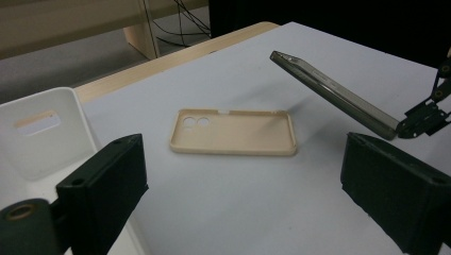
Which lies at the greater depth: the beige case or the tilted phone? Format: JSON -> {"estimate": "beige case"}
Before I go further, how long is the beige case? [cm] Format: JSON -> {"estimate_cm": 17.1}
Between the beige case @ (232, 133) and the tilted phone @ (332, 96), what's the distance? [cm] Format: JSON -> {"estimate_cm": 14.1}
